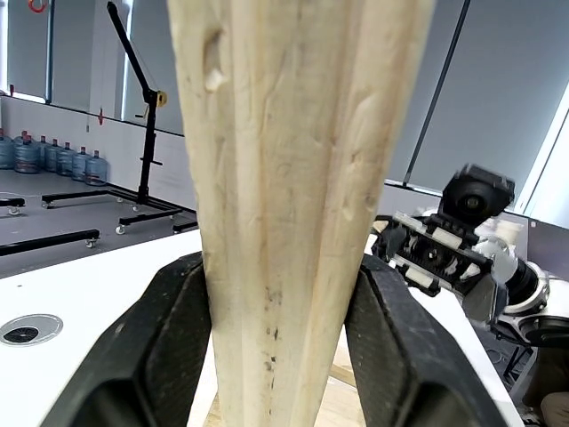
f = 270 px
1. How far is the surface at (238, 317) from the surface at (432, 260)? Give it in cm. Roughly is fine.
about 21 centimeters
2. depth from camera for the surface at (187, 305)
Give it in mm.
about 66 millimeters
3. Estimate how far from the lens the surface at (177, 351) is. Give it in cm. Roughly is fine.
about 6 centimeters
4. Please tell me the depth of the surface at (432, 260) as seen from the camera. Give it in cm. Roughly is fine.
about 23 centimeters
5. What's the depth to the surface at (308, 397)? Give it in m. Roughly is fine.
about 0.09 meters
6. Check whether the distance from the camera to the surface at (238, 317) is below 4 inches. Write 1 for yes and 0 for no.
1
